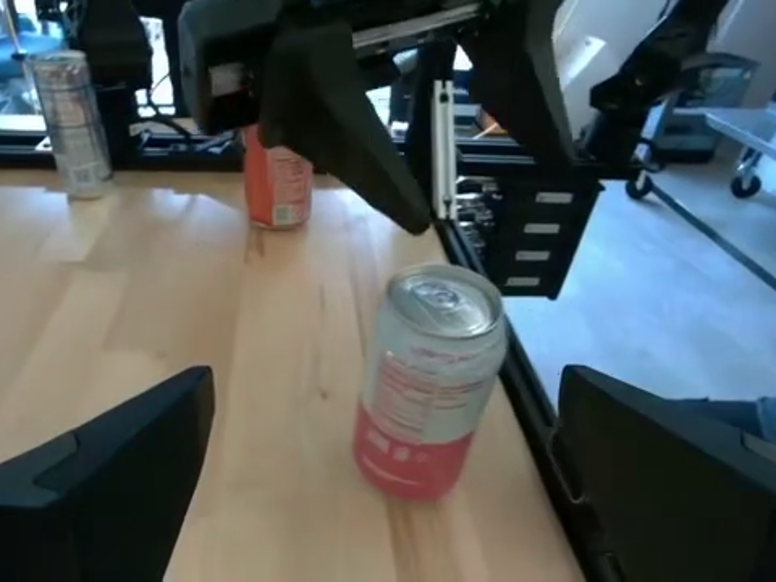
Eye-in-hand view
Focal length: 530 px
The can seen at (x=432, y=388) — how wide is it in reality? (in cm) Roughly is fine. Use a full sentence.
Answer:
The can seen at (x=432, y=388) is roughly 6 centimetres across.
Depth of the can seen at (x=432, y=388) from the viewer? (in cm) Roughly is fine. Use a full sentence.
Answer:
From where the picture was taken, the can seen at (x=432, y=388) is about 23 centimetres away.
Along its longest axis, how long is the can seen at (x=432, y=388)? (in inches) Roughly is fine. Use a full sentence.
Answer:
The longest side of the can seen at (x=432, y=388) is approximately 5 inches.
